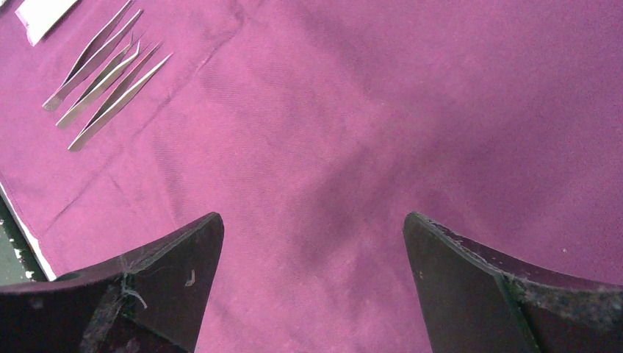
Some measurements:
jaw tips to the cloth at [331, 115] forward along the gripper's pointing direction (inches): 4.0
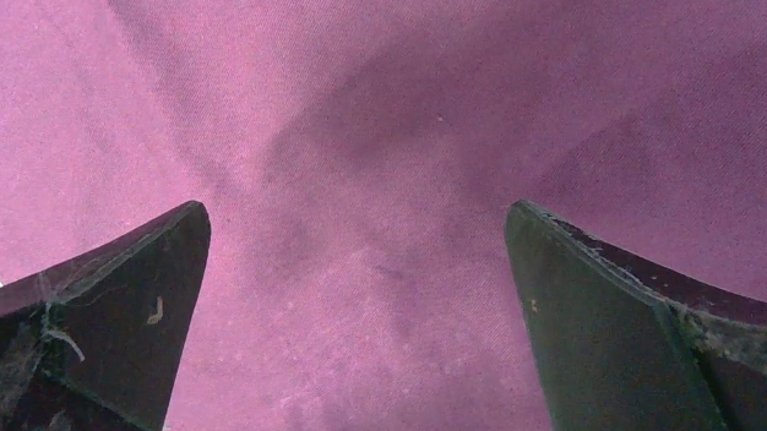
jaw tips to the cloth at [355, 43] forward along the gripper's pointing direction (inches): 1.8
